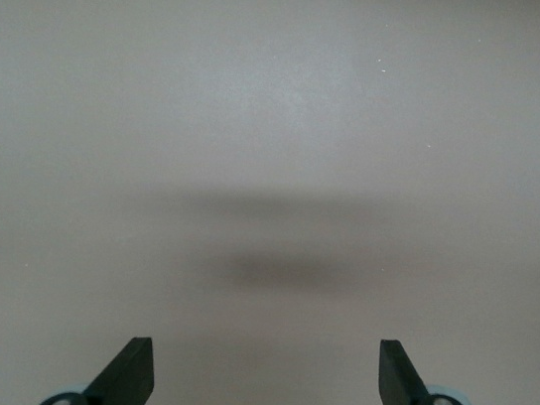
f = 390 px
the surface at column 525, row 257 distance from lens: 45.5 cm.
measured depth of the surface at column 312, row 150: 44.9 cm.
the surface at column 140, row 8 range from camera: 43.4 cm.
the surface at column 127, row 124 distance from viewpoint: 45.3 cm.
